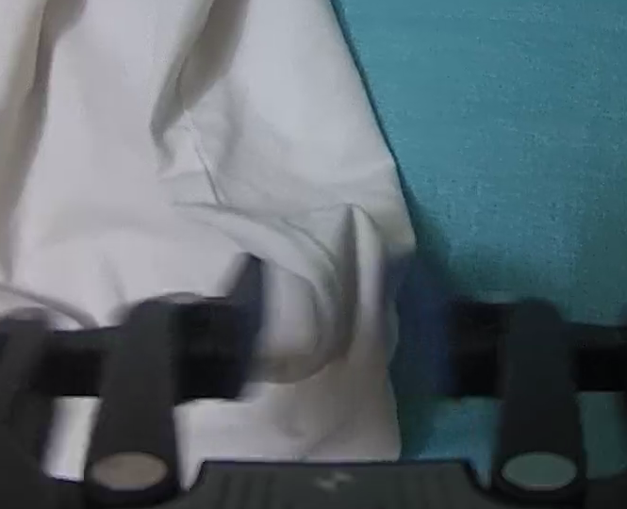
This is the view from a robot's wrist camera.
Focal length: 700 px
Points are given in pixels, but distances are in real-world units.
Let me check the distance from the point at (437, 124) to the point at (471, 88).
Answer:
~1.7 cm
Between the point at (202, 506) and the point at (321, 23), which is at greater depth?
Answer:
the point at (321, 23)
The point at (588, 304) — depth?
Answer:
~20.2 cm
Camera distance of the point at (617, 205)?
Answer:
~20.4 cm
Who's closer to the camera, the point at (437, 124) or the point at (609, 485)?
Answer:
the point at (609, 485)
